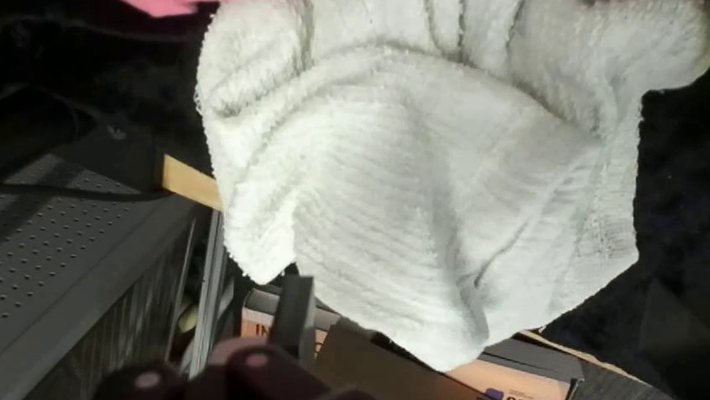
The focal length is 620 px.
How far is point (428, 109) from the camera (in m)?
0.204
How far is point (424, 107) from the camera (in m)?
0.204
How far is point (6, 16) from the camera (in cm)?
25.8
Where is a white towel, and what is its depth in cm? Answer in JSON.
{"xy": [424, 87], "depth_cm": 20.3}
